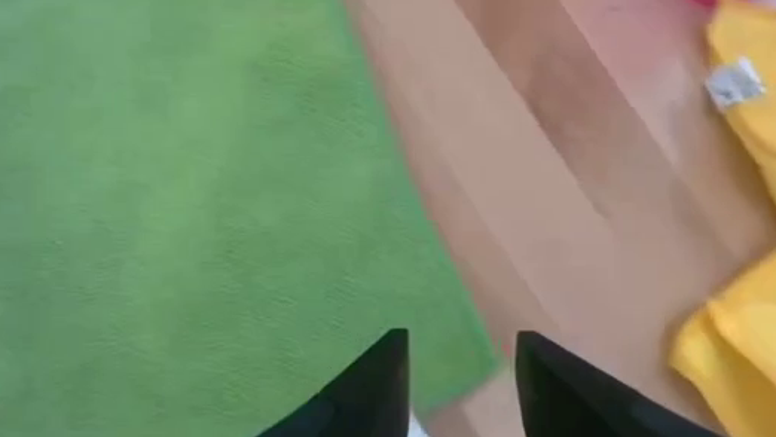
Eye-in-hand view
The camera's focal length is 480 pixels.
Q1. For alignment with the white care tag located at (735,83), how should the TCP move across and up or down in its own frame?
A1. right 132mm, up 58mm

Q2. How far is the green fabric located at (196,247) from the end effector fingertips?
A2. 109mm

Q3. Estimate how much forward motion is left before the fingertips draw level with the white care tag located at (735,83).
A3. 142mm

